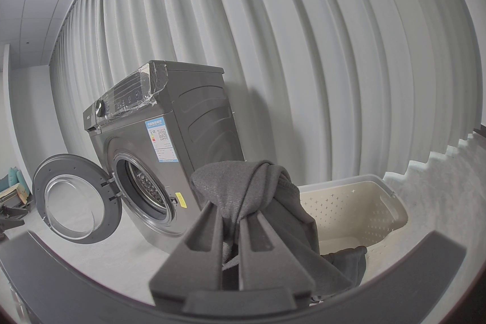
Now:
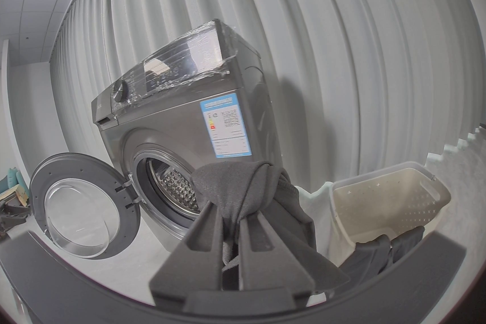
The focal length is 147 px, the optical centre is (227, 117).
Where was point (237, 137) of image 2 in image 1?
[168, 148]
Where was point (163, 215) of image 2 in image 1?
[138, 207]
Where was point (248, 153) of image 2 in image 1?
[176, 160]
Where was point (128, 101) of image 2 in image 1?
[105, 117]
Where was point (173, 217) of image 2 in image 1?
[146, 209]
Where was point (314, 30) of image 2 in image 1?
[282, 42]
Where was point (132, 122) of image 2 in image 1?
[109, 132]
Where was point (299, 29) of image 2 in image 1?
[266, 42]
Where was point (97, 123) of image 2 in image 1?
[87, 130]
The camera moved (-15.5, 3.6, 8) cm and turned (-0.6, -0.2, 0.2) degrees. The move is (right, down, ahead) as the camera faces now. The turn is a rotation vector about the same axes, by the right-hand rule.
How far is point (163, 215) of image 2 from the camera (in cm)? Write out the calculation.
Match in image 1: (138, 207)
Lens distortion: too large to triangulate
Depth by eye ≈ 46.7 cm
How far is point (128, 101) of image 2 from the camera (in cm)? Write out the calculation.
Match in image 1: (105, 117)
Lens distortion: too large to triangulate
Depth by eye ≈ 32.7 cm
